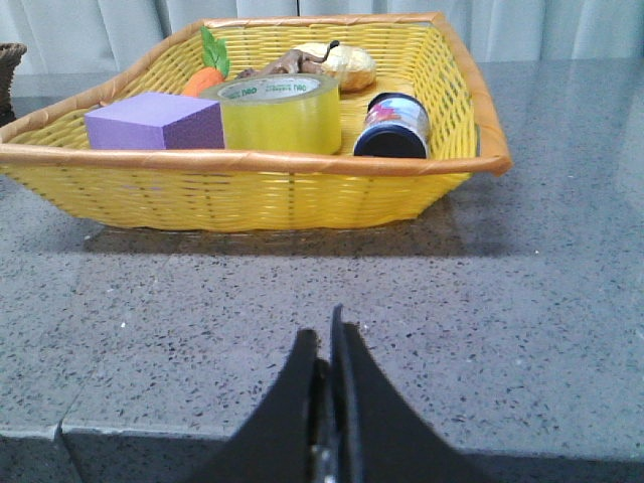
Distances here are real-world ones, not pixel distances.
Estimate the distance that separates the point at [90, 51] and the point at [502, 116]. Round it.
Measured in 3D, the distance from the point at [90, 51] to the point at [502, 116] is 60 centimeters.
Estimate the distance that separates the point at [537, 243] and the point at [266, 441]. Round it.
Measured in 3D, the distance from the point at [537, 243] to the point at [266, 441] is 26 centimeters.
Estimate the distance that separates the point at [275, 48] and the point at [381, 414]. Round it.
Measured in 3D, the distance from the point at [275, 48] to the point at [381, 414] is 55 centimeters.
